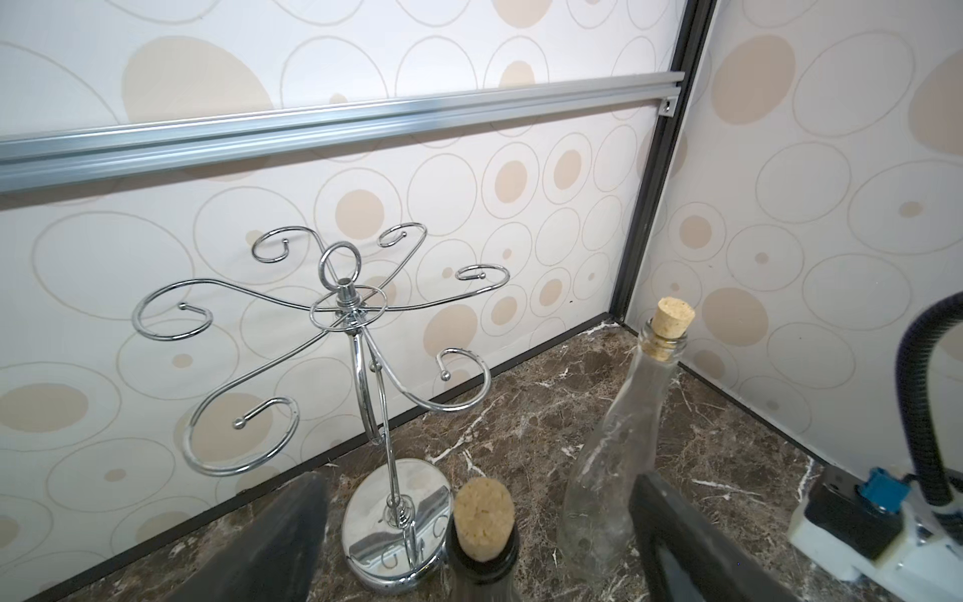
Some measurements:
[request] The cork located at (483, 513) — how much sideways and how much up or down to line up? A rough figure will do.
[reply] 0.00 metres right and 0.03 metres down
